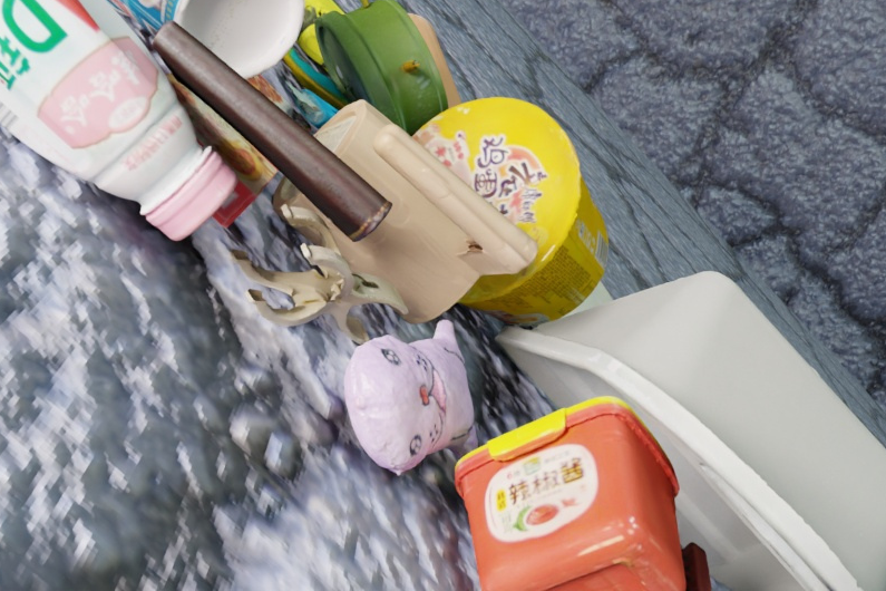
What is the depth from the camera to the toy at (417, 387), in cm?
48.2
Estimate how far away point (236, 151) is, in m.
0.55
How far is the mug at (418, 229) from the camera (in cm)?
55.7
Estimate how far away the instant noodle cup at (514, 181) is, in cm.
67.8
